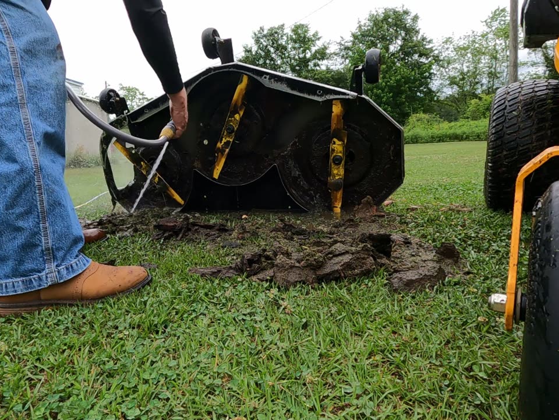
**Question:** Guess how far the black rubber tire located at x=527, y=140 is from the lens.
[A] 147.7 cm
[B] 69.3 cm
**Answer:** A

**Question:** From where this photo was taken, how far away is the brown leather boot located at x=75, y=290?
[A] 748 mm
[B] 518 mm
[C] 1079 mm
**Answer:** C

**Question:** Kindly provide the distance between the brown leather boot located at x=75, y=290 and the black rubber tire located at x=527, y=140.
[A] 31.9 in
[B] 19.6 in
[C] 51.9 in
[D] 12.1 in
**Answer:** C

